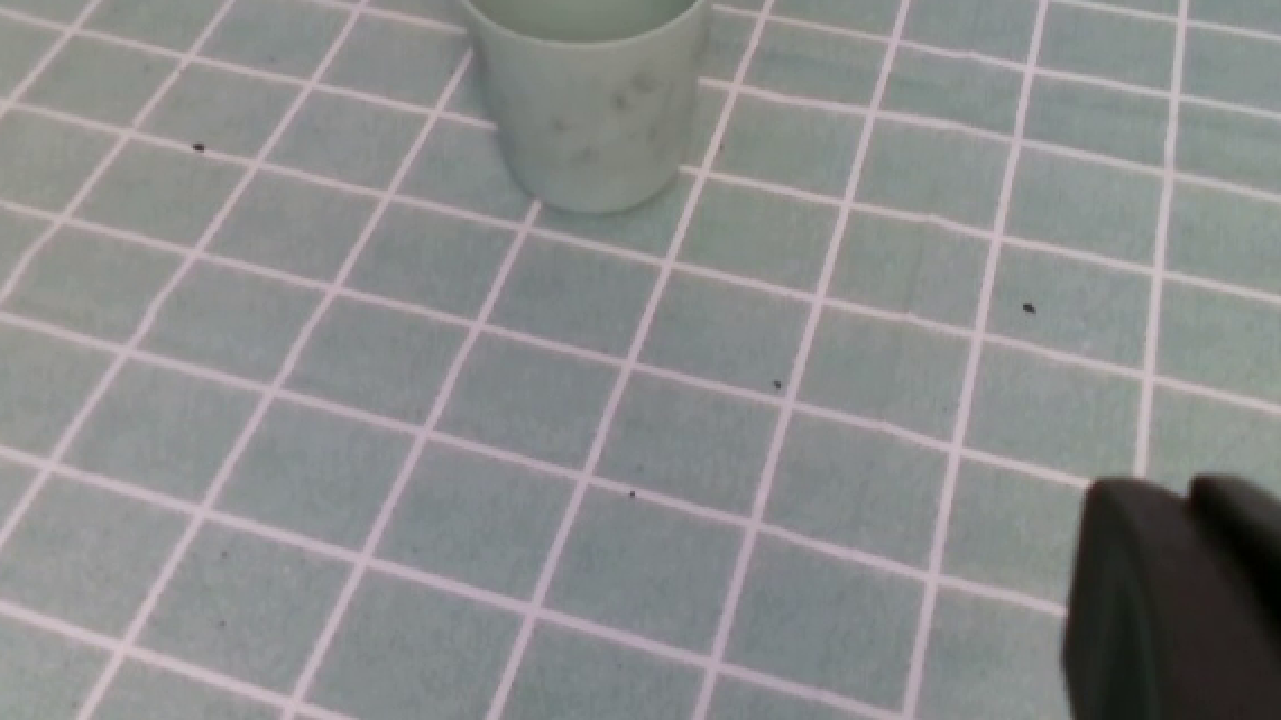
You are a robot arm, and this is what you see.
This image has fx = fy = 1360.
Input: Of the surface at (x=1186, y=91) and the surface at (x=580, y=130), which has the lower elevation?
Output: The surface at (x=1186, y=91).
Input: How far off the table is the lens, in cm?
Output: About 33.7 centimetres.
